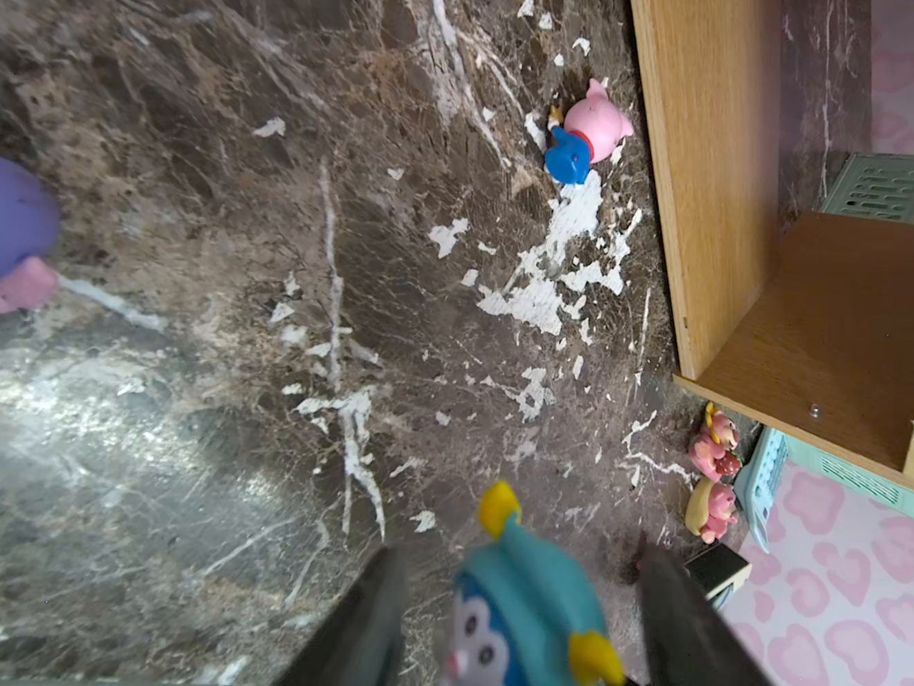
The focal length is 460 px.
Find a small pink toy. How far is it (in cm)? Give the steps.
Location: (593, 130)
Opposite edges: (548, 169), (613, 104)
Span in pixels = sqrt((613 - 548)^2 + (169 - 104)^2) = 92 px
Actual span ≈ 4.4 cm
Distance = focal length * actual span / span in pixels = 460 * 4.4 / 92 = 22.0 cm
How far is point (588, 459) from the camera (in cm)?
34.4
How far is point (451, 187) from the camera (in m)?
0.21
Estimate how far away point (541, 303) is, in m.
0.27
